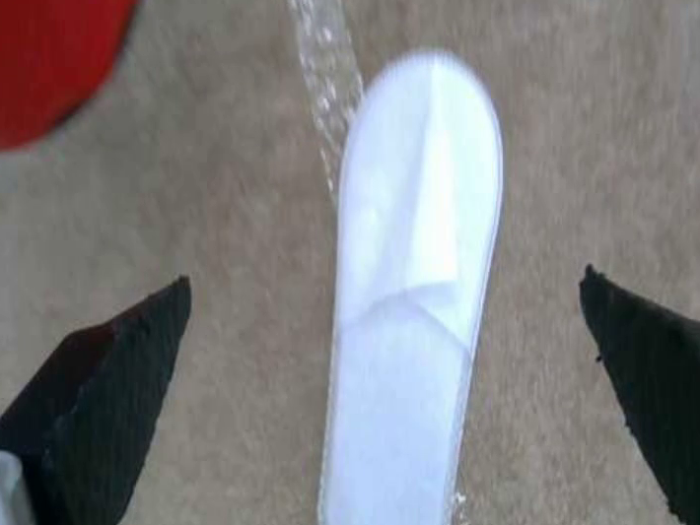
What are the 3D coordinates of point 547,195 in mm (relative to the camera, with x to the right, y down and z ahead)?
(133, -34, 326)

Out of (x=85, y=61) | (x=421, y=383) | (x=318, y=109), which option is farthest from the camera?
(x=318, y=109)

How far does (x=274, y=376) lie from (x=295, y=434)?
34 mm

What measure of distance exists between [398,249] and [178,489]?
0.645 feet

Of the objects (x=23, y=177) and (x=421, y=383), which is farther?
(x=23, y=177)

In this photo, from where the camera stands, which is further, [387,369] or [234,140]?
[234,140]

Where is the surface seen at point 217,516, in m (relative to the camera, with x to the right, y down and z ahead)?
(-0.090, 0.130, 0.319)

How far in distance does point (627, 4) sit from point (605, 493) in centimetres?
25.2

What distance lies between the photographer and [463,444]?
302 millimetres

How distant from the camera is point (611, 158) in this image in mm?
324

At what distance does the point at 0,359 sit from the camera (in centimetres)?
36.9

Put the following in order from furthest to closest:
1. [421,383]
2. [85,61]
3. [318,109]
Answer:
1. [318,109]
2. [421,383]
3. [85,61]

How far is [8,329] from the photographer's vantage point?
37.3cm

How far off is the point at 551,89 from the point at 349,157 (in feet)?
0.479

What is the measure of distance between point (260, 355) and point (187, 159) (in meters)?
0.132

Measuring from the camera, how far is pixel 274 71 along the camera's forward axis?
0.378 m

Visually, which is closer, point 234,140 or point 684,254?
point 684,254

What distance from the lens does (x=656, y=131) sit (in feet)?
1.058

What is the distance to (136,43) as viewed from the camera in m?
0.403

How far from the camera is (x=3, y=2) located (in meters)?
0.154

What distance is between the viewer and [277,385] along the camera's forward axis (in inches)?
12.99

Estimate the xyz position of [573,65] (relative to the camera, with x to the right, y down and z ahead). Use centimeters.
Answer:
(15.7, -10.3, 34.1)
